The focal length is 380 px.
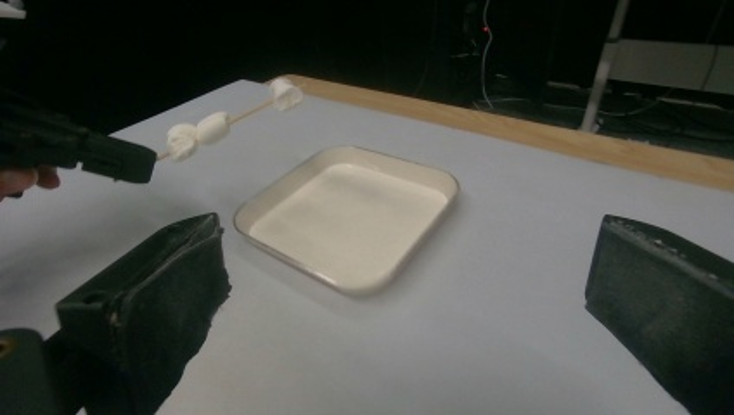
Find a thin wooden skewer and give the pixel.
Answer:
(246,113)

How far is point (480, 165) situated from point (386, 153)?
0.098m

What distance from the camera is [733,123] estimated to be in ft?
4.978

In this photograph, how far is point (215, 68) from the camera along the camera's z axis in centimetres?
114.4

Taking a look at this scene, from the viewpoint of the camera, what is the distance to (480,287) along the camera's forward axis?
250mm

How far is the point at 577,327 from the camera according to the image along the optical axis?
220mm

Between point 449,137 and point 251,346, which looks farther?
point 449,137

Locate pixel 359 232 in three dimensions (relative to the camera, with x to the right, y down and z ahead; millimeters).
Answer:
(-6, 20, 302)

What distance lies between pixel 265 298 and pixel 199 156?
9.72 inches

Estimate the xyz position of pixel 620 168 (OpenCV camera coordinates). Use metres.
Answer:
(0.231, -0.035, 0.340)

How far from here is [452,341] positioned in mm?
221

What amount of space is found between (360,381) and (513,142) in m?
0.294

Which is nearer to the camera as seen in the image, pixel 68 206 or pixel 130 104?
pixel 68 206

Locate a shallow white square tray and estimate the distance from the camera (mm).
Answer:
[347, 286], 244 mm

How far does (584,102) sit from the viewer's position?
177.5 centimetres

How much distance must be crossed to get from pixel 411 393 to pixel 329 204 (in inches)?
7.03

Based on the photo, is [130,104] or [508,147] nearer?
[508,147]

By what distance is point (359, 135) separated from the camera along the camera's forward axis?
441mm

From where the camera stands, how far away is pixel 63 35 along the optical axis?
810 mm
